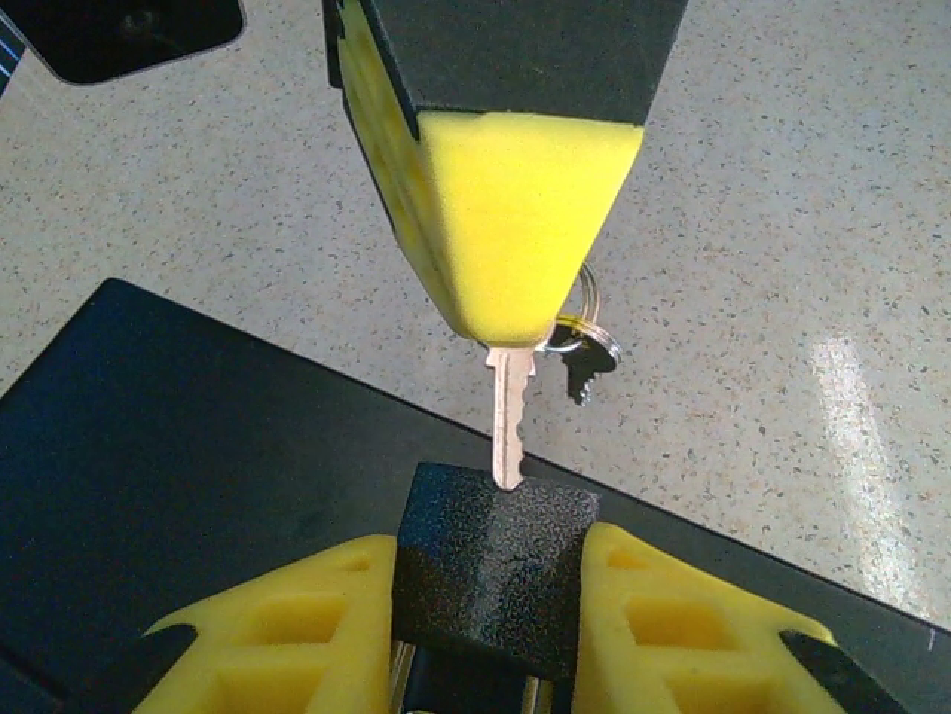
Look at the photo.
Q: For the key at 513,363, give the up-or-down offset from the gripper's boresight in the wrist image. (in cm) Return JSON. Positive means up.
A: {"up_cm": 2.6}
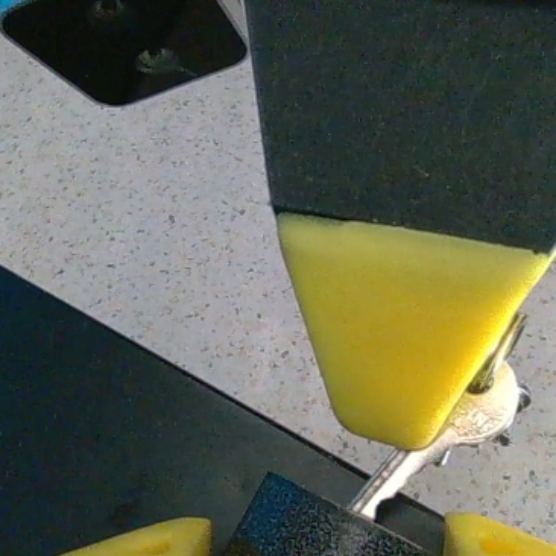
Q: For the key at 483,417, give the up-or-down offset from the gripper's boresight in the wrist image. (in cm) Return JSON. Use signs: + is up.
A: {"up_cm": 1.4}
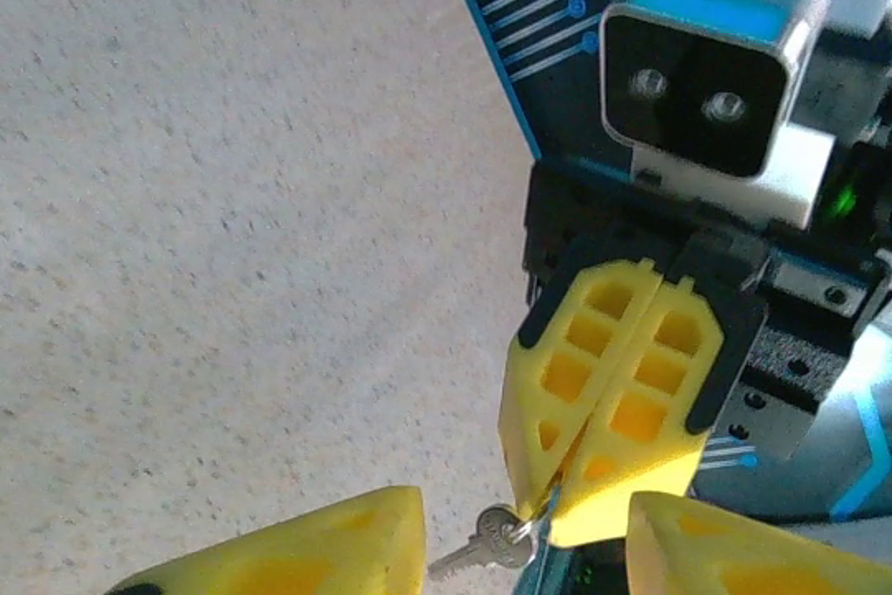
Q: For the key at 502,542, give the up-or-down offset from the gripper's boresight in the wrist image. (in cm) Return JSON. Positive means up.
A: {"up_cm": -4.6}
